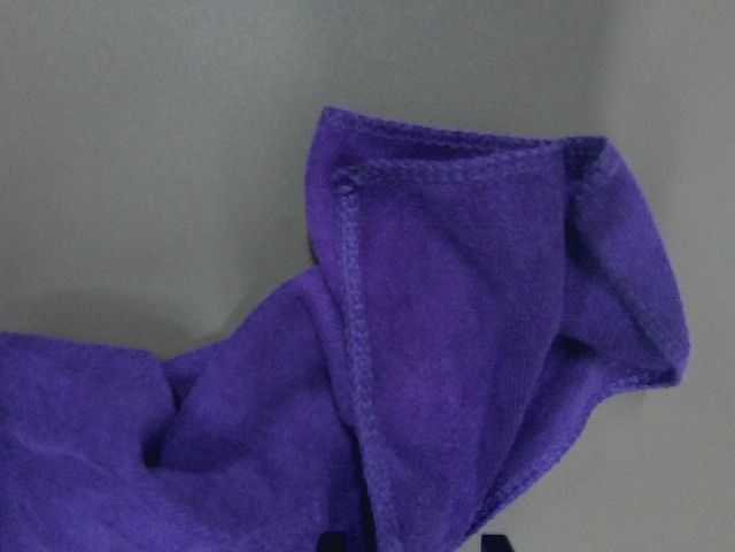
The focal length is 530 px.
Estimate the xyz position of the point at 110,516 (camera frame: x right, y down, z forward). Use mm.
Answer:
(-73, 68, 150)

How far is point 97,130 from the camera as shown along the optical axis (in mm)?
157

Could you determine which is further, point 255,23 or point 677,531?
point 677,531

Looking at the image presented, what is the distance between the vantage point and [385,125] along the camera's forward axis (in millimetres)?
153

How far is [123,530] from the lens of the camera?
0.150 meters

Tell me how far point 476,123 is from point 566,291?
60 millimetres

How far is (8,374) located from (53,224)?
0.045 m

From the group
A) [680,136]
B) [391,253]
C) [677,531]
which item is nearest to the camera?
[391,253]

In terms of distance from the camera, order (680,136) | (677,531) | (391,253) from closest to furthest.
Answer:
(391,253) → (680,136) → (677,531)

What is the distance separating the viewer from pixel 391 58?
0.537 ft

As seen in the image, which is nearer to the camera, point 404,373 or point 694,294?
point 404,373

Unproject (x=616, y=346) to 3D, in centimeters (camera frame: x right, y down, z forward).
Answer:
(7.6, 2.2, 16.4)

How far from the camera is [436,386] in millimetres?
157

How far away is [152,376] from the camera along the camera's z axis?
0.511 feet

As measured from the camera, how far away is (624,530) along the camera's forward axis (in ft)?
0.650

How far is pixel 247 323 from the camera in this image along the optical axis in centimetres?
15.9

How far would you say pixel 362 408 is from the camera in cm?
15.2

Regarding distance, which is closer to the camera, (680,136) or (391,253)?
(391,253)

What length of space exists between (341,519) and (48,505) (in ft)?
0.283

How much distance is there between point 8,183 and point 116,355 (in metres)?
0.060

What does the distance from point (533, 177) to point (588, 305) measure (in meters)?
0.045

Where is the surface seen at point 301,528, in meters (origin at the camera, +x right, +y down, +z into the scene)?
(-0.020, 0.074, 0.155)
